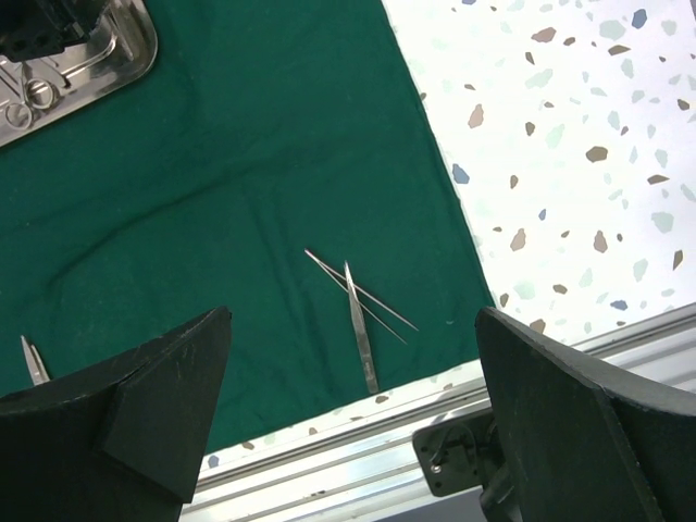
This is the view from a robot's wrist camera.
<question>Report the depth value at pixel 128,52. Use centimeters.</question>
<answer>Estimated at 39.0 cm.</answer>
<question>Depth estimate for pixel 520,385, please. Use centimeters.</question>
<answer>That's 11.0 cm.</answer>
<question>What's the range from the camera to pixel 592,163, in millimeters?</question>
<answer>Close to 381 mm.</answer>
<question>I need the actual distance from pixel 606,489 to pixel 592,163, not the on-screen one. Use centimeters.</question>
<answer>37.4 cm</answer>
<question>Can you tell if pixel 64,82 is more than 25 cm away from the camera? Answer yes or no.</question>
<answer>yes</answer>
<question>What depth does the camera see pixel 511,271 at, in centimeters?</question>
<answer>Maybe 39.8 cm.</answer>
